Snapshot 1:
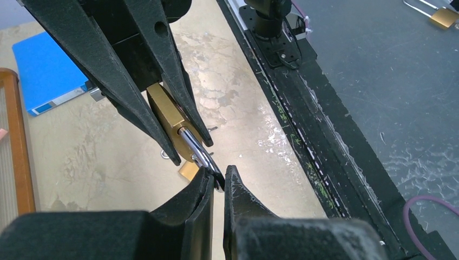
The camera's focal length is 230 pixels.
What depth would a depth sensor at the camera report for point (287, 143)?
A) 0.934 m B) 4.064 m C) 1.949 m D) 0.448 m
D)
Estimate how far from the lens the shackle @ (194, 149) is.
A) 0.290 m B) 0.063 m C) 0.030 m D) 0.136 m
D)
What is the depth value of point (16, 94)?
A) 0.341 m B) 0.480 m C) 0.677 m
B)
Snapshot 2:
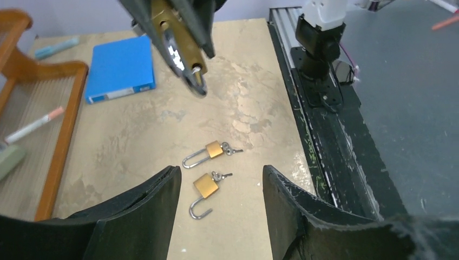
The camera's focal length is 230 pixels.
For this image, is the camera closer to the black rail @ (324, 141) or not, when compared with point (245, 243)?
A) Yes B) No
B)
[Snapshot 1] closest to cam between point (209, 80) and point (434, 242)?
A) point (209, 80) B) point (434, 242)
B)
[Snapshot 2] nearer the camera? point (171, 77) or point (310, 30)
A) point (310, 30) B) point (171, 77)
A)
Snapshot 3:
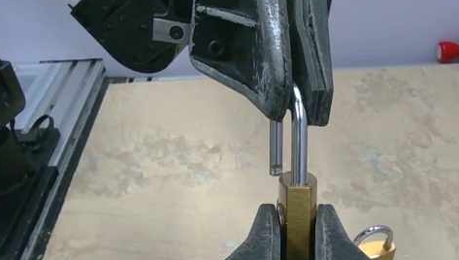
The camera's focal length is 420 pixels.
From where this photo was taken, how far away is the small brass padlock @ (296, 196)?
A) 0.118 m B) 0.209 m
A)
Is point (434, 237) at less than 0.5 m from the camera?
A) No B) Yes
B)
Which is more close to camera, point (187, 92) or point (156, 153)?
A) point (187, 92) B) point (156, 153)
B)
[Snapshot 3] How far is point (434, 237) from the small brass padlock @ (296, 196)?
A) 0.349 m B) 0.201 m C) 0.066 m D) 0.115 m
A)
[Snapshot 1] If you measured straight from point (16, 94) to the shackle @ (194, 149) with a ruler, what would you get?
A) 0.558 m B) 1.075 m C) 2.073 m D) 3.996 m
A)
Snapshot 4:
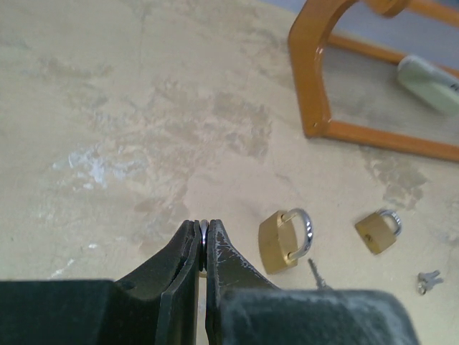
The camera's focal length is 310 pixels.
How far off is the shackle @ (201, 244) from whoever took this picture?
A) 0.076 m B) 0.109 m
B)
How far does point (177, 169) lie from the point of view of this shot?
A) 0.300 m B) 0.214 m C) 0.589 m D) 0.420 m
A)
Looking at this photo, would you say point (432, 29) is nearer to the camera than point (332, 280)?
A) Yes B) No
B)
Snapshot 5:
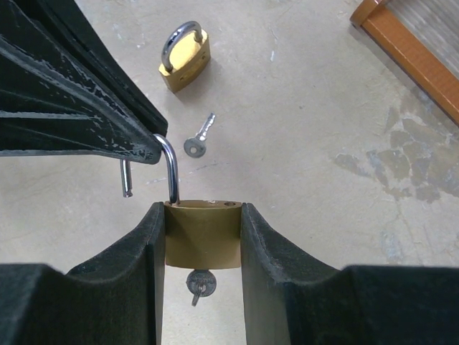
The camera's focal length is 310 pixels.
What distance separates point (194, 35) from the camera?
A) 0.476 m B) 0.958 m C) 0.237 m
C)
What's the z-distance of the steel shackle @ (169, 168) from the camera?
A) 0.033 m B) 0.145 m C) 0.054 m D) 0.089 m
B)
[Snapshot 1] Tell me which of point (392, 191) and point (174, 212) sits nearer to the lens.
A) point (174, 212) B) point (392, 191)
A)
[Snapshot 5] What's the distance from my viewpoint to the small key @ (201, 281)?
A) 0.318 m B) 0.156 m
B)
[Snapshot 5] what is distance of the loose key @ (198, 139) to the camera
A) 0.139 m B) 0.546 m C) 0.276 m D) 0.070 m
C)
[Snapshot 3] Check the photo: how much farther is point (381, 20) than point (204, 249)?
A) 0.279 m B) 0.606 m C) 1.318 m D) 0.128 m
A)
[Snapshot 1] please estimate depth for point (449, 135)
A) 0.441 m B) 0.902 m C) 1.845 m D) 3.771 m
A)
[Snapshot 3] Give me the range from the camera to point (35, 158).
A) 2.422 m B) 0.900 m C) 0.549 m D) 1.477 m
C)
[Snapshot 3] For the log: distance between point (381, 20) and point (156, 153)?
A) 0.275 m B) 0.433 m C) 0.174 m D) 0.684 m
B)
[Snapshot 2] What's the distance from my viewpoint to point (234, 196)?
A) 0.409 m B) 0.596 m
A)
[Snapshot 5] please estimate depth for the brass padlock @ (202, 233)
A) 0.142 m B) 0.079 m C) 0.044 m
A)
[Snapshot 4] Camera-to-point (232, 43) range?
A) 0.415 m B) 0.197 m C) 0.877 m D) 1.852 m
A)
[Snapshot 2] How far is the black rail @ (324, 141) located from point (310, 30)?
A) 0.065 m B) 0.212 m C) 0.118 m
B)
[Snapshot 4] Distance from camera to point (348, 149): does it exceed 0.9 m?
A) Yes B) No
B)
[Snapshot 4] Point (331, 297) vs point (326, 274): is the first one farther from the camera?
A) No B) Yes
A)
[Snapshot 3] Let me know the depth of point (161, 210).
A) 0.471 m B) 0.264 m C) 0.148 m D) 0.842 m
A)
